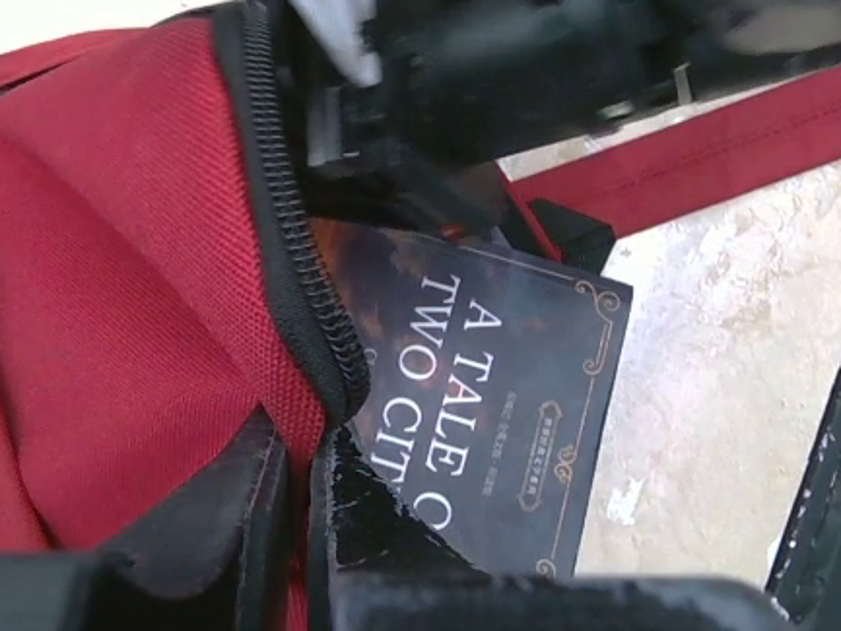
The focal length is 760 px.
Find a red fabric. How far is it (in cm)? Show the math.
Pixel: (787, 131)
Opposite edges: (733, 106), (761, 185)
Size in pixels = √((761 − 733)² + (185 − 106)²) = 84 px
True size ≈ 4.1 cm
Distance from the camera = focal length × true size ÷ size in pixels = 760 × 4.1 ÷ 84 = 37.1 cm
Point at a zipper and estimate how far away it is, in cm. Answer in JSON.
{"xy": [278, 177], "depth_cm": 12.9}
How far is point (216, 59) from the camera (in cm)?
14.0
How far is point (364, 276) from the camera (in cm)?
28.1
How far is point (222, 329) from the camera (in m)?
0.127
